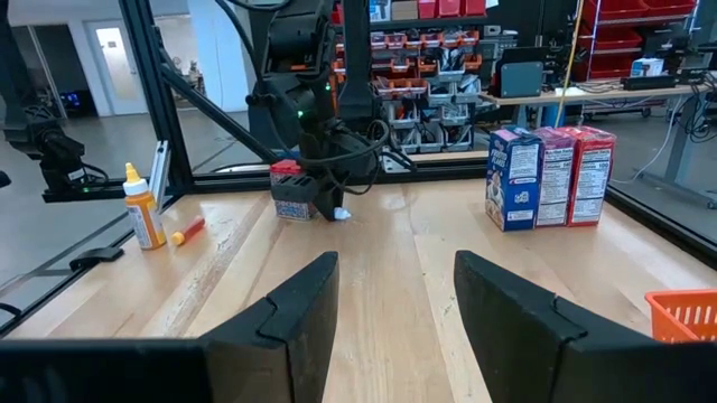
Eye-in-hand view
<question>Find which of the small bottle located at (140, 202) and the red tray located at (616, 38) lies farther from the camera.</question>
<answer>the red tray</answer>
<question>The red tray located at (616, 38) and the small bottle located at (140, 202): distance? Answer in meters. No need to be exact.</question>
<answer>approximately 5.3 metres</answer>
